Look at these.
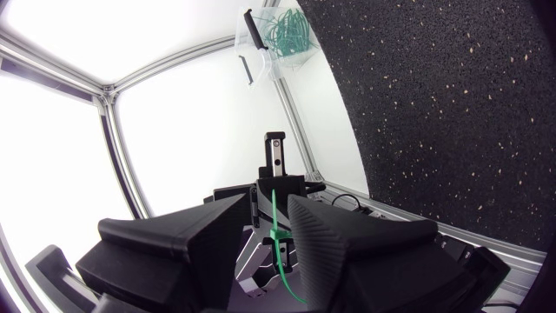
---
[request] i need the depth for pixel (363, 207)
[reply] 477 mm.
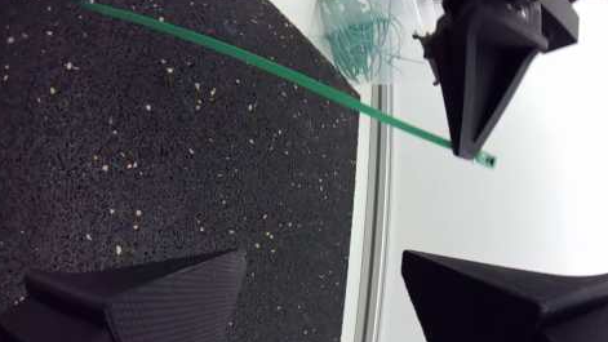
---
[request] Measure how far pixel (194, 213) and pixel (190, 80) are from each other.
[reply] 117 mm.
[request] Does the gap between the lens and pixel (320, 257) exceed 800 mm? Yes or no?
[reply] No.
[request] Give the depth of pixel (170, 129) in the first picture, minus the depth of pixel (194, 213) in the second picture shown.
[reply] 497 mm.
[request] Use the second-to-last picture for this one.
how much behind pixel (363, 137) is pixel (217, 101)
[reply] 340 mm.
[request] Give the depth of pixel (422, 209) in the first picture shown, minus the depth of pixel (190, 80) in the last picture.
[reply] 59 mm.
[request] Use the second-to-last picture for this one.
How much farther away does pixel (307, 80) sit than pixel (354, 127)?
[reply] 165 mm.
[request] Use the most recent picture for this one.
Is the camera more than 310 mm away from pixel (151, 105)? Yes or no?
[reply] No.
